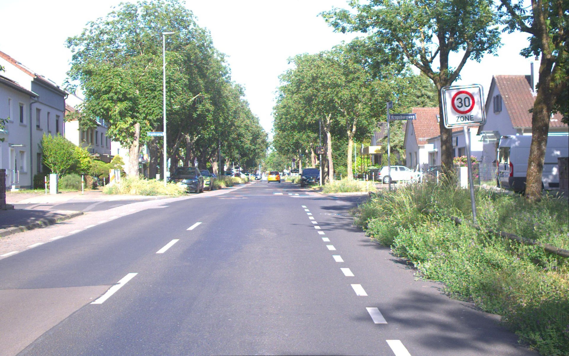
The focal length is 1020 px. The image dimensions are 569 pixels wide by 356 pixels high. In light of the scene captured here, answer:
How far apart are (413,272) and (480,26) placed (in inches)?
615

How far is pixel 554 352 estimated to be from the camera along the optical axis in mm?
8267

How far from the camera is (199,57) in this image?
6622 cm

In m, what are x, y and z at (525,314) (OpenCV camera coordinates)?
(2.21, 1.26, 9.25)

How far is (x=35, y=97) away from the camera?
208 feet

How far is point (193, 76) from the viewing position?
56576mm

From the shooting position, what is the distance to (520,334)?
9.37 meters

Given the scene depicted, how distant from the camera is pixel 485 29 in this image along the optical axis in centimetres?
2843

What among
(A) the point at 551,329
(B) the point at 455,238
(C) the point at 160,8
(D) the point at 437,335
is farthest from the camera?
(C) the point at 160,8

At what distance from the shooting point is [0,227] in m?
25.3

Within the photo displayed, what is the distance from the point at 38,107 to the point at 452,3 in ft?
136

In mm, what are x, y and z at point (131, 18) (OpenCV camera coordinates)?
(-9597, -9787, 64379)

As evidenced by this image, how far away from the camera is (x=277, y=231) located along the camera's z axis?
73.3ft

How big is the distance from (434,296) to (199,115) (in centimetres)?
6124

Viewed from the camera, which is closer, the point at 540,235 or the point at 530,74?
the point at 540,235

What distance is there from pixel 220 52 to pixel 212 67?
148 cm

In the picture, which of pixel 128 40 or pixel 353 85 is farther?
pixel 128 40

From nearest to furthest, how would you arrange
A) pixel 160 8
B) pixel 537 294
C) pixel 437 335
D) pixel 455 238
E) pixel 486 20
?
pixel 437 335 → pixel 537 294 → pixel 455 238 → pixel 486 20 → pixel 160 8

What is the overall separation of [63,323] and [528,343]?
434cm

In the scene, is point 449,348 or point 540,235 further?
point 540,235

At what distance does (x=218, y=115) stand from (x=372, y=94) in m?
20.1

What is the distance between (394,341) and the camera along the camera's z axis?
8.95 metres

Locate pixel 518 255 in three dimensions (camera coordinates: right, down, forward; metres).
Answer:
(2.88, 0.99, 12.41)
